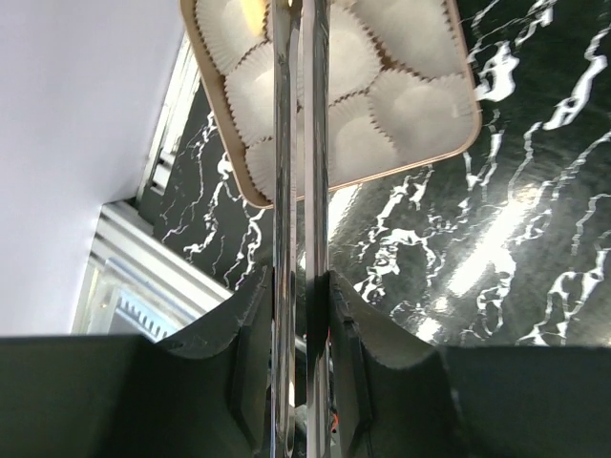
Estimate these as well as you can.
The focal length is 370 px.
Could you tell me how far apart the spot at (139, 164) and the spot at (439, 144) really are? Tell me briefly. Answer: I'd say 35.2 cm.
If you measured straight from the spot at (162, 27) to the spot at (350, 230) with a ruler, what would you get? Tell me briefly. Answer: I get 27.4 cm.
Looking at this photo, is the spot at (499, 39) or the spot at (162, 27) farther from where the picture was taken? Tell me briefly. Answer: The spot at (162, 27), by depth.
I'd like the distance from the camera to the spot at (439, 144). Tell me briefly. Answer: 28.5 cm from the camera.
